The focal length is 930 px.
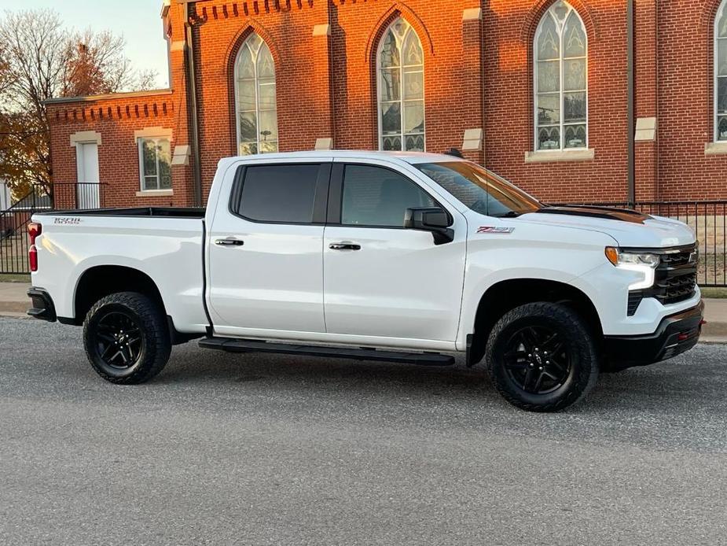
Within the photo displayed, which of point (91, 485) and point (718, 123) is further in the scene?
point (718, 123)

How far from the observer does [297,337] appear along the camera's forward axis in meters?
7.68

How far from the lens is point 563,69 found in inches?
919

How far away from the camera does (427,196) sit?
286 inches

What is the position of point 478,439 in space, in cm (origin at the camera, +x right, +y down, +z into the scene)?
(78, 112, 626)

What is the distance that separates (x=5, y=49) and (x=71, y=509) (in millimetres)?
43517

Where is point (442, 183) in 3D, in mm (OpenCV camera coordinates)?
(624, -708, 7352)

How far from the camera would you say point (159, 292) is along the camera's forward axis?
323 inches

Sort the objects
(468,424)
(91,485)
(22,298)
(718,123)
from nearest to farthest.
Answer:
(91,485), (468,424), (22,298), (718,123)

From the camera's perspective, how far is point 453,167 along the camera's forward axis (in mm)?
7836

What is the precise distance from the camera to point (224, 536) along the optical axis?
4.50 m

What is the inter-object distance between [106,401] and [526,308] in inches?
139

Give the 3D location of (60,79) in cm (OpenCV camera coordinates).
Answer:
(-1510, -960, 4609)

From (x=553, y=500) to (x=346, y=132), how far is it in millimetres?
21616

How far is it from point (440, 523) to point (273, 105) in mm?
23517

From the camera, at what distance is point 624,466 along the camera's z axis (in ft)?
18.3

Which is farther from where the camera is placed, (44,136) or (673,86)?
(44,136)

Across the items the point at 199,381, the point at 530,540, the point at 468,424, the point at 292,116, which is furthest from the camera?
the point at 292,116

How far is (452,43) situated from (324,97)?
390 cm

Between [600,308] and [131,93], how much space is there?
2553 cm

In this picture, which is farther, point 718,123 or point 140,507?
point 718,123

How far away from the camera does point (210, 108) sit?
2777cm

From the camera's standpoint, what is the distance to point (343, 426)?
22.0ft
